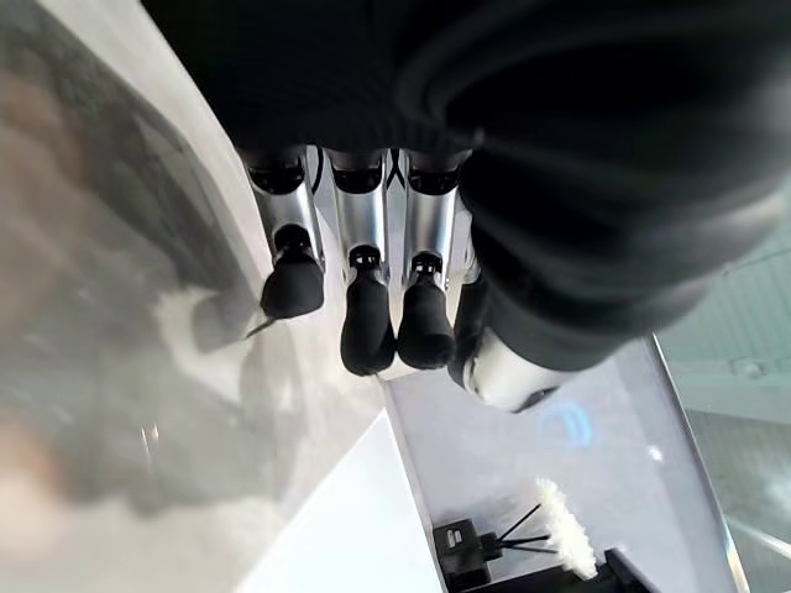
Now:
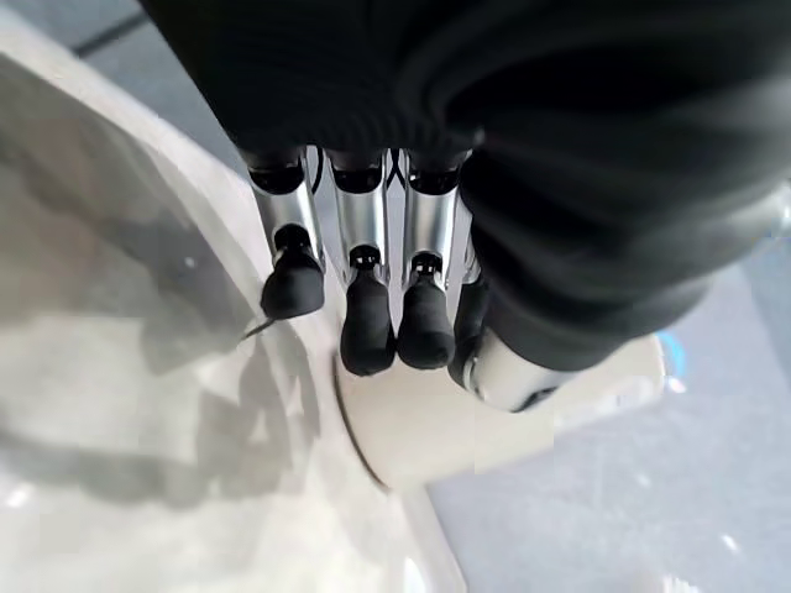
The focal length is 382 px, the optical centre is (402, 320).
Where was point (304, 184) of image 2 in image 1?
on the gripper
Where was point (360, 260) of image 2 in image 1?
on the gripper
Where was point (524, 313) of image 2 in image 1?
on the gripper
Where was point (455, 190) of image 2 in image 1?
on the gripper
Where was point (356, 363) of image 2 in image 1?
on the gripper
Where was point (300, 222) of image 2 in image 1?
on the gripper
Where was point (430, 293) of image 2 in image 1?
on the gripper
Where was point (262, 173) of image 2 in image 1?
on the gripper
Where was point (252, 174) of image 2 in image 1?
on the gripper
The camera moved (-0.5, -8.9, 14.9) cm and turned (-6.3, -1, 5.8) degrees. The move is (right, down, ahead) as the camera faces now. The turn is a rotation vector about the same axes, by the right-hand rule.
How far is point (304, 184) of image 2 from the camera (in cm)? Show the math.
Match in image 1: it moves with the camera, so can't triangulate
Estimated depth ≈ 12.0 cm
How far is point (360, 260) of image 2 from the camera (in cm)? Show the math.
Match in image 1: it moves with the camera, so can't triangulate
Estimated depth ≈ 15.2 cm
